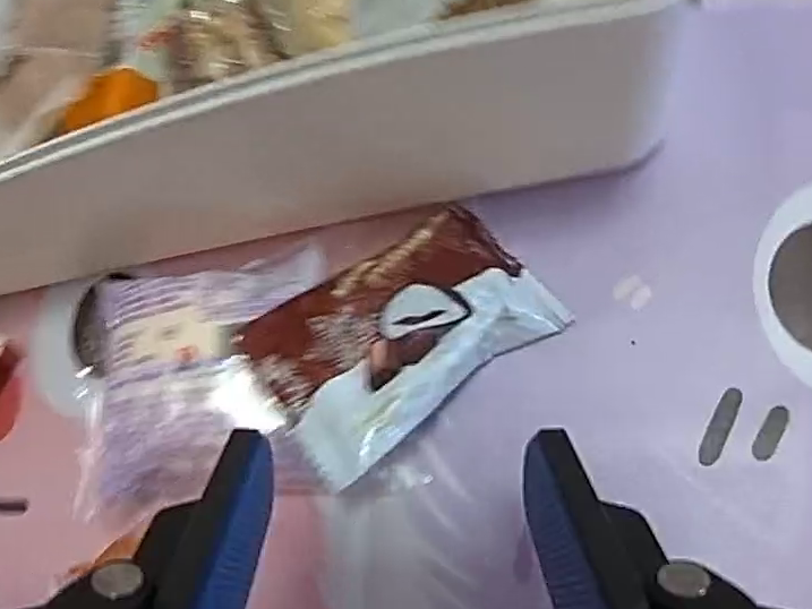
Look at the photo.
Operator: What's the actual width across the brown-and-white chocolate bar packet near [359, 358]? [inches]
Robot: around 1.7 inches
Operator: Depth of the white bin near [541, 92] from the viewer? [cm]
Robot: around 15.0 centimeters
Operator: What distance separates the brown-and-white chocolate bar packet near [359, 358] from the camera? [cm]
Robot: around 17.6 centimeters
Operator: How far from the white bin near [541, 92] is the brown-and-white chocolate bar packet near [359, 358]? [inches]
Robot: around 3.1 inches
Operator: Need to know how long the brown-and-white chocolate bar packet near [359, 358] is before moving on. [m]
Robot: around 0.076 meters
